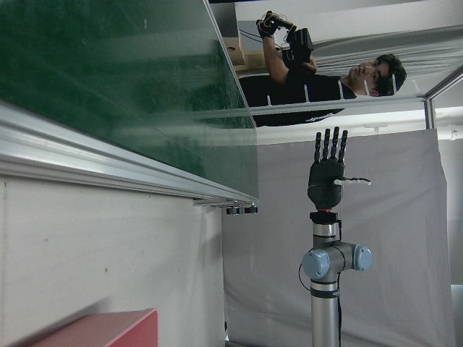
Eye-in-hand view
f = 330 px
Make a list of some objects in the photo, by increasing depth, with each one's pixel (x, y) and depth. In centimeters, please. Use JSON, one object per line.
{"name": "pink box", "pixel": [136, 328], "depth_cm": 49.6}
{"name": "gray curtain", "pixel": [404, 298], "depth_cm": 135.8}
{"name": "gray curtain", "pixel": [447, 41], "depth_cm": 224.5}

